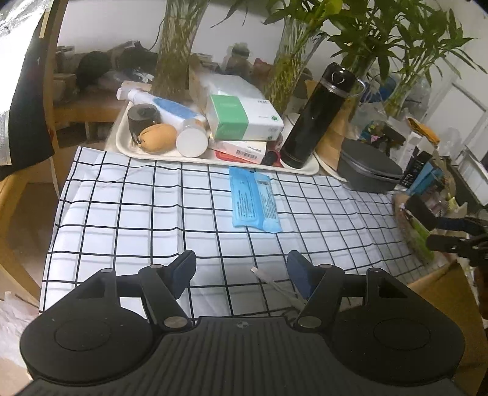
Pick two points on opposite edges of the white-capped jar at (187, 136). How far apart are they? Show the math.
Actual span ≈ 5.3 cm
Endpoints: (177, 134), (208, 142)
Span in the image = √((208 - 177)² + (142 - 134)²) = 32 px
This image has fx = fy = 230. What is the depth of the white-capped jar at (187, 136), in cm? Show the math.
Distance from the camera = focal length · actual span / span in the image = 230 · 5.3 / 32 = 38.1 cm
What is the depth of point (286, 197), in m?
0.41
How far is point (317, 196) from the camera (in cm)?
44.6
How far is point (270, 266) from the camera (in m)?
0.30
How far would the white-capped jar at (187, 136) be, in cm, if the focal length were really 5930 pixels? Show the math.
Distance from the camera = focal length · actual span / span in the image = 5930 · 5.3 / 32 = 982.2 cm
